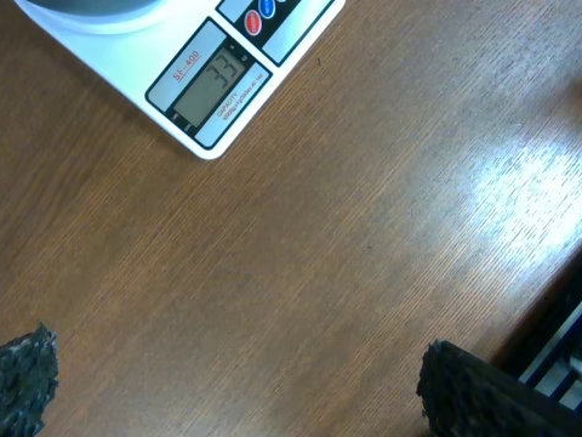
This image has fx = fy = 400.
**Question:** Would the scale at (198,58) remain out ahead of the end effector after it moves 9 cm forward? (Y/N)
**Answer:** Y

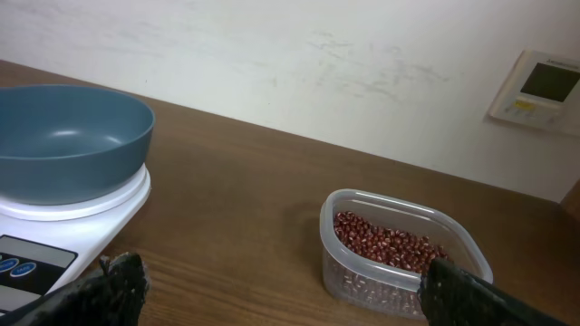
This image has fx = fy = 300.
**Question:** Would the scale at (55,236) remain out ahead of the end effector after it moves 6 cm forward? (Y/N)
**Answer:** Y

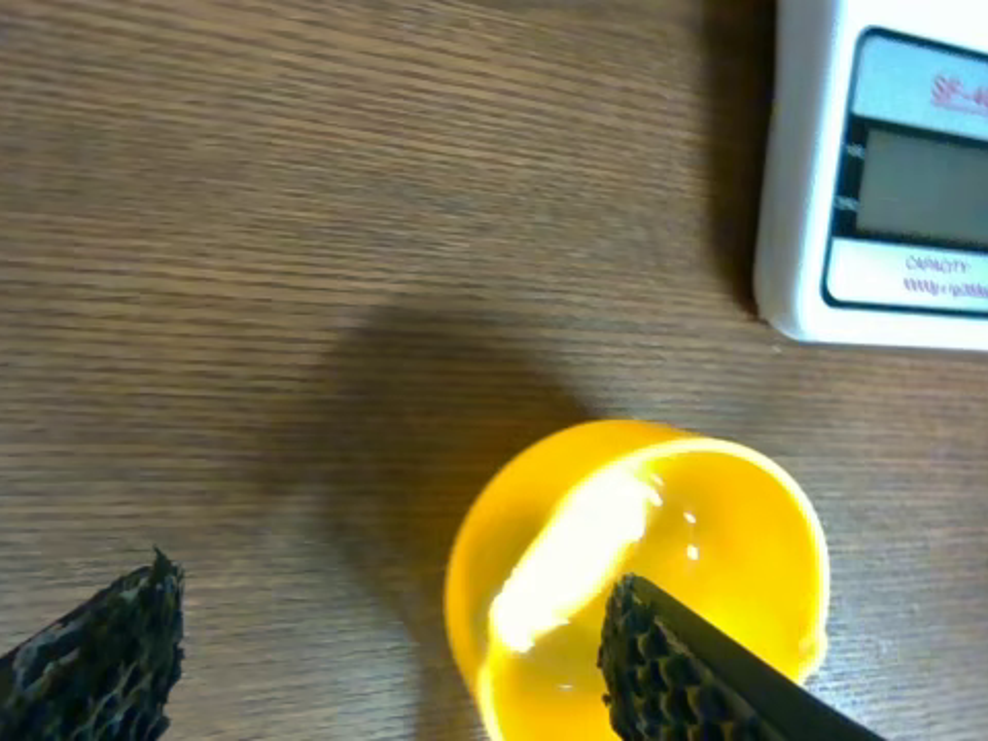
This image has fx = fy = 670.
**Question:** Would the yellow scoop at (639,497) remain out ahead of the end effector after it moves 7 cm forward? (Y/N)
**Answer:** N

